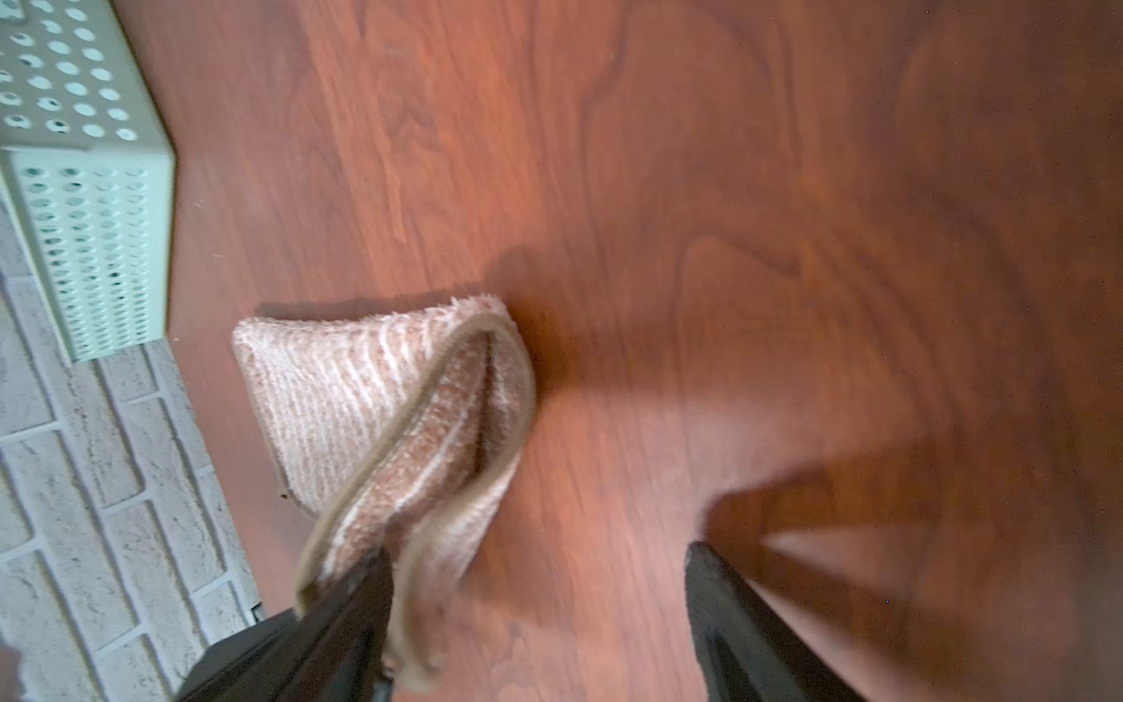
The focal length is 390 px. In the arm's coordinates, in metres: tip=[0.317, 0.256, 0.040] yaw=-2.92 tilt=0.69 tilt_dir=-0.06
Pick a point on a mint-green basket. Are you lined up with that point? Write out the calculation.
Mint-green basket: pixel (88, 159)
Spot straight below the gripper: (607, 507)
Error right in the picture ≈ -0.353 m
Error up in the picture ≈ 0.111 m
Picture right, in the arm's axes = (cos(yaw), sin(yaw)) = (cos(-2.92), sin(-2.92)) = (-0.976, -0.220)
Picture up, in the arm's axes = (-sin(yaw), cos(yaw)) = (0.220, -0.976)
Move = error right × picture right + error up × picture up = -0.353 × (-0.976, -0.220) + 0.111 × (0.220, -0.976) = (0.369, -0.031) m
Target = tip + move = (0.317, 0.256) + (0.369, -0.031) = (0.686, 0.225) m
Length of the move = √(0.369² + (-0.031)²) = 0.370 m
Lined up (within 0.02 m)? 0.370 ≥ 0.02, so no
